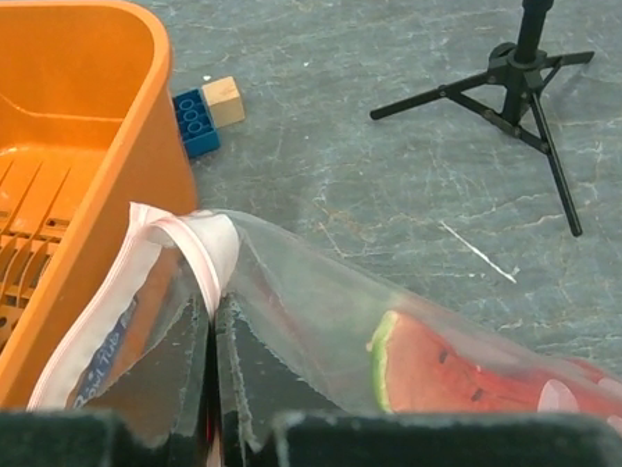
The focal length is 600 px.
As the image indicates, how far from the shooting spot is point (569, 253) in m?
0.439

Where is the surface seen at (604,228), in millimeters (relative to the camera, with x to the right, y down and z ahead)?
(199, -3, 447)

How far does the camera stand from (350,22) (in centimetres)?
60.9

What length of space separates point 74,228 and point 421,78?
0.370 meters

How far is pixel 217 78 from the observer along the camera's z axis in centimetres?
58.4

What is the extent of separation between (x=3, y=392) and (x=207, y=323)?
166mm

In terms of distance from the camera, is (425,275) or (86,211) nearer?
(86,211)

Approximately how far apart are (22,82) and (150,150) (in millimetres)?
188

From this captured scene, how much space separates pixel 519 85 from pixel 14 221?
0.408 m

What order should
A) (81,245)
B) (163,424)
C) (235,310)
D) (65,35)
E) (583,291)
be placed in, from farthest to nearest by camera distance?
(583,291)
(65,35)
(81,245)
(235,310)
(163,424)

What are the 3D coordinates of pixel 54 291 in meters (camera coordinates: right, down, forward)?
(-0.118, 0.027, 0.263)

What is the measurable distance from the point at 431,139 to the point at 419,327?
7.01 inches

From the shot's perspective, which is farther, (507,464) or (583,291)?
(583,291)

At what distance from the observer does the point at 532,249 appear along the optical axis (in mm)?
443

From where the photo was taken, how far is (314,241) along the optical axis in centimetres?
46.4

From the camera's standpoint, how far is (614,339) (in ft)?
1.316

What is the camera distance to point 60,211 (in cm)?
47.7

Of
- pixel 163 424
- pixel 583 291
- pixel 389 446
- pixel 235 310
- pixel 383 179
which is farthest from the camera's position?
pixel 383 179

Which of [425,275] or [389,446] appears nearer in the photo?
[389,446]

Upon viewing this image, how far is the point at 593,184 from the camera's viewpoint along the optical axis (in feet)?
1.544

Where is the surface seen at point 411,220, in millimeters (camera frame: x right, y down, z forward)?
(73, -10, 465)

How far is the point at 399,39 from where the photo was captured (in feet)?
1.928

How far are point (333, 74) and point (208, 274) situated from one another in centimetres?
46.5
